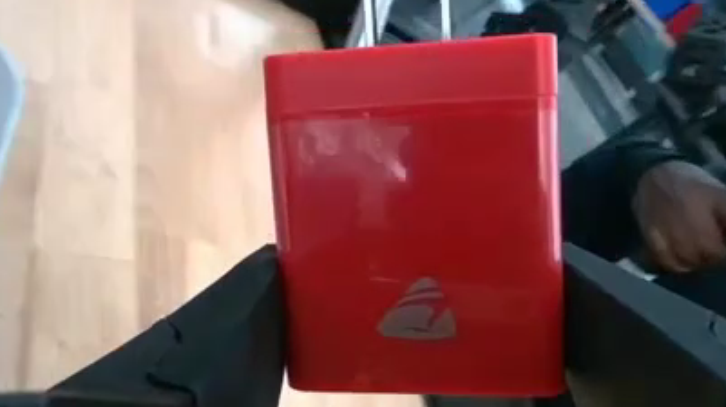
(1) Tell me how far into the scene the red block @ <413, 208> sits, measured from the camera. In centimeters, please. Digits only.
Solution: 9.2
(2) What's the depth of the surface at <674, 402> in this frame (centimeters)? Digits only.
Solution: 6.9
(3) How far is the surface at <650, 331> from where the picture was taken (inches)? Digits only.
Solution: 2.9
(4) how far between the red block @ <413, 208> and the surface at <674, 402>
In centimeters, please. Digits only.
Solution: 4.3
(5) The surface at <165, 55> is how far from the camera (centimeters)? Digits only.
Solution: 37.3
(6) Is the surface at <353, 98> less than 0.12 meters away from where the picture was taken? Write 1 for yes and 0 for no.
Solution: 1
